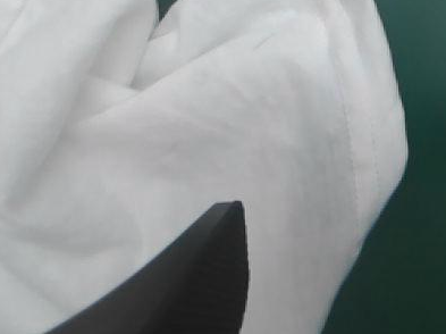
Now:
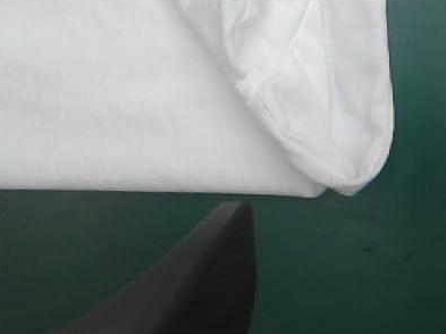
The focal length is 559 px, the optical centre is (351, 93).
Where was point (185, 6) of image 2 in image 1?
out of view
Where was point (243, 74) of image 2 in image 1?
out of view
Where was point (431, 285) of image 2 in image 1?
out of view
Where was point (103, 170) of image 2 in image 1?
out of view
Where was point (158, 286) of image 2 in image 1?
on the gripper
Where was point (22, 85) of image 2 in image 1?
out of view
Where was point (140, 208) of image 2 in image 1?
out of view
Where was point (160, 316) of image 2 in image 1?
on the gripper
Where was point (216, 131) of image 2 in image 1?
out of view
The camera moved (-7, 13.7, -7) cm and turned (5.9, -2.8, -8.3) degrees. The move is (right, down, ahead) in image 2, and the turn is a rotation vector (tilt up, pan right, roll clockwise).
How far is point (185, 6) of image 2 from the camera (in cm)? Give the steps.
Same point in image 1: out of view, so can't triangulate
Depth: about 26.9 cm
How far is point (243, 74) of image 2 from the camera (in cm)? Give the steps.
Same point in image 1: out of view, so can't triangulate
Depth: about 26.1 cm
